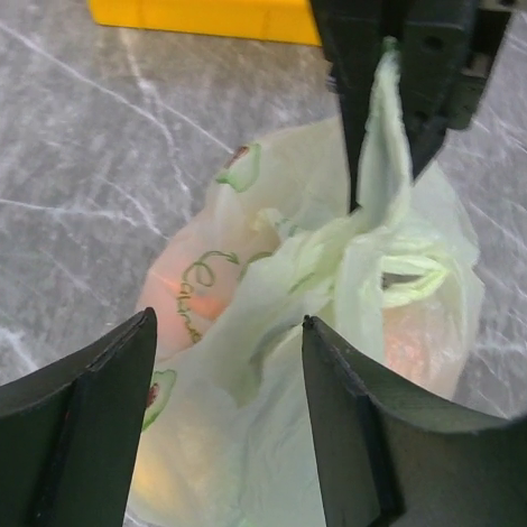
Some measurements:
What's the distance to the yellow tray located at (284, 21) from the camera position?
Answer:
436mm
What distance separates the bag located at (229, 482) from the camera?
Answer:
247mm
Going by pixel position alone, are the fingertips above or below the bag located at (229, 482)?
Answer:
above
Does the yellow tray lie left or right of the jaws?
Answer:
right
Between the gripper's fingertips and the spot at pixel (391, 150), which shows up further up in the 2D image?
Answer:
the spot at pixel (391, 150)
